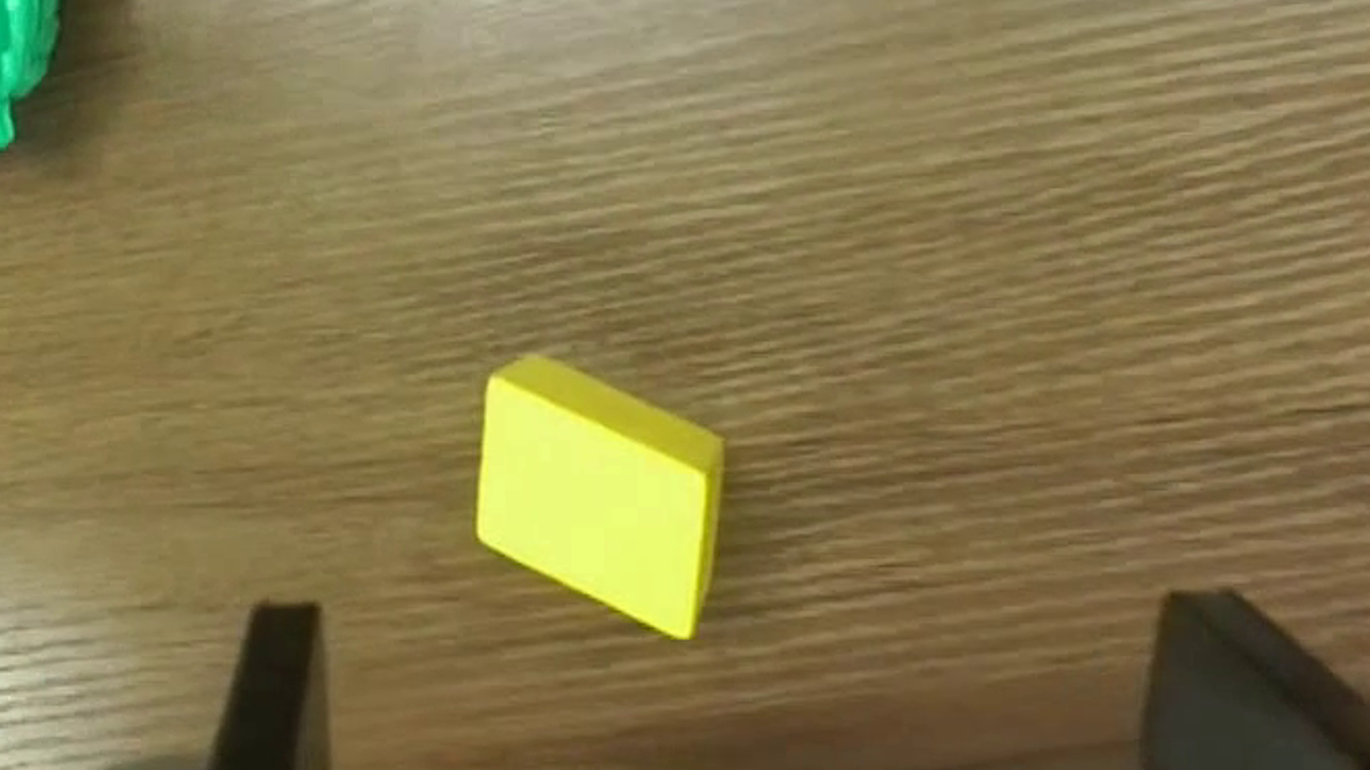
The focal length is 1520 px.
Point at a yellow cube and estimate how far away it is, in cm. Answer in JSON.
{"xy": [597, 466], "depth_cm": 27.9}
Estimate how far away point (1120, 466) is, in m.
0.276
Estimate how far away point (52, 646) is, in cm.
33.8
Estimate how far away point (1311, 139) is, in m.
0.259
